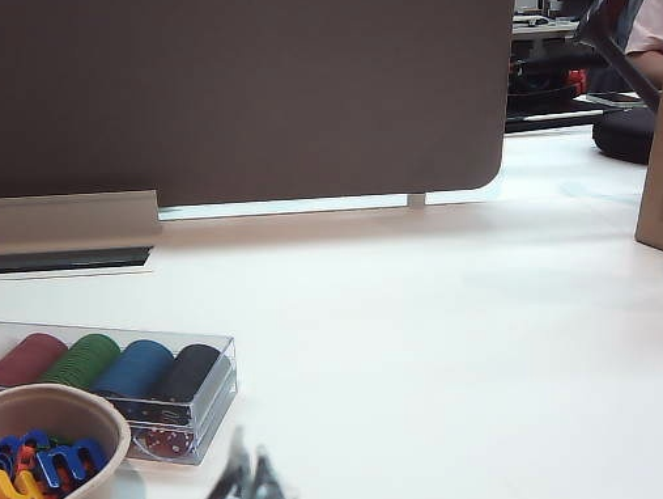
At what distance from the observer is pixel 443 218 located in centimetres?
72.2

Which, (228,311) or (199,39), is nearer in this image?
(228,311)

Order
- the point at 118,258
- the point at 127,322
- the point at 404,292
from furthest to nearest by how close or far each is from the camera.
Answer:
the point at 118,258
the point at 404,292
the point at 127,322

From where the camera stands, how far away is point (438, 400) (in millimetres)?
404

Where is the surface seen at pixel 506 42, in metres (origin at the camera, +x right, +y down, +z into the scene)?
(0.197, -0.233, 0.677)

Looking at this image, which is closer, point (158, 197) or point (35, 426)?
point (35, 426)

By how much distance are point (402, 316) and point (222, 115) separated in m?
0.335

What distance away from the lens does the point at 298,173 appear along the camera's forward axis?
72.4cm

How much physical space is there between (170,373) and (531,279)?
1.140 feet

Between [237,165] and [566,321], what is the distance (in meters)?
0.408

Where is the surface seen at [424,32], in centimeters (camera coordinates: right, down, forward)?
(10.3, -24.2, 66.4)

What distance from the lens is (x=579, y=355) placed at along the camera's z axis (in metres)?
0.449

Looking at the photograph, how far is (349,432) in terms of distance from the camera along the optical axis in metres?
0.376

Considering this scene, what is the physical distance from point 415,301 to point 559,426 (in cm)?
17.9

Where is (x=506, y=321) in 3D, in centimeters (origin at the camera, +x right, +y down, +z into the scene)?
(14.3, 5.9, 49.6)

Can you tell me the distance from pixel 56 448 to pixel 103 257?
36.1cm

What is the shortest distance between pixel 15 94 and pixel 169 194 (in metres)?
0.203

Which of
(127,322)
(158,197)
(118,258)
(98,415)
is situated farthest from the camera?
(158,197)

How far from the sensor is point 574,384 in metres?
0.417

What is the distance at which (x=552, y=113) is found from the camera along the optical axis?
3.898 ft

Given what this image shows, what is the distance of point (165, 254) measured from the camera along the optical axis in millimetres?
648

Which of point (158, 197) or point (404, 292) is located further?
point (158, 197)

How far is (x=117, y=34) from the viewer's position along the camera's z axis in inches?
25.24
